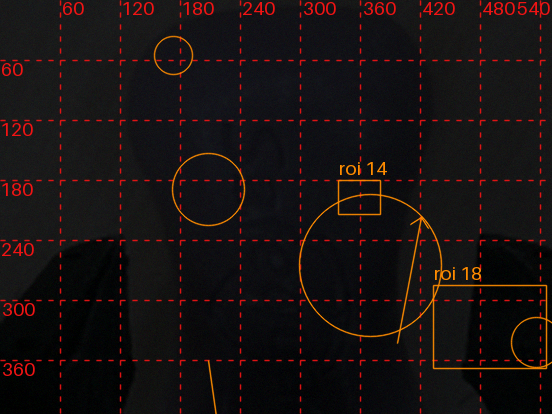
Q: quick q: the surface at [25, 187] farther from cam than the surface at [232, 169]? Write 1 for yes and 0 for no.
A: 1
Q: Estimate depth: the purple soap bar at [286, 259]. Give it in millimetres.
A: approximately 101 millimeters
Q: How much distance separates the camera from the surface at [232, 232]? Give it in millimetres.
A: approximately 101 millimeters
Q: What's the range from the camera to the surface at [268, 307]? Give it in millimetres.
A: approximately 102 millimeters
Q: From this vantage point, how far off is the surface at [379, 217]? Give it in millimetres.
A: approximately 103 millimeters
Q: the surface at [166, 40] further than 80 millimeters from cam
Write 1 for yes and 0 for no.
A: 1
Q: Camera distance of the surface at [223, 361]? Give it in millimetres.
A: approximately 104 millimeters
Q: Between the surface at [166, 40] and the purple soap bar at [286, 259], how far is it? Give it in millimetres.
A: approximately 41 millimeters
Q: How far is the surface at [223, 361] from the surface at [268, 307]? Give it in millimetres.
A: approximately 12 millimeters
